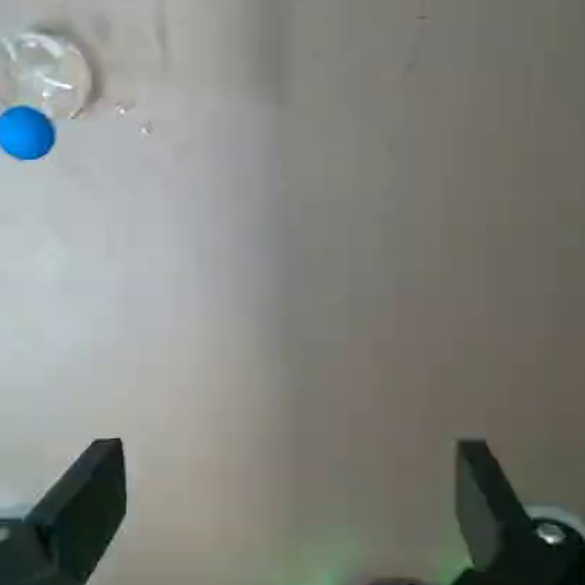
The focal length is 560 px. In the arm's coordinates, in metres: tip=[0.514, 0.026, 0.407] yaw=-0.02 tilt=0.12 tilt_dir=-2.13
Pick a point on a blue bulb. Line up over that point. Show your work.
Blue bulb: at (25, 131)
Going straight down, the gripper lands at: (343, 215)
Error right in the picture: about -0.189 m
Error up in the picture: about 0.085 m
Picture right, in the arm's axes = (cos(yaw), sin(yaw)) = (cos(-0.02), sin(-0.02)) = (1.000, -0.020)
Picture up, in the arm's axes = (-sin(yaw), cos(yaw)) = (0.020, 1.000)
Move = error right * picture right + error up * picture up = -0.189 * (1.000, -0.020) + 0.085 * (0.020, 1.000) = (-0.187, 0.089) m
Target = tip + move = (0.514, 0.026) + (-0.187, 0.089) = (0.327, 0.115) m
Distance to move = sqrt((-0.187)^2 + 0.089^2) = 0.207 m
Lined up already (within 0.02 m)? 0.207 >= 0.02, so no
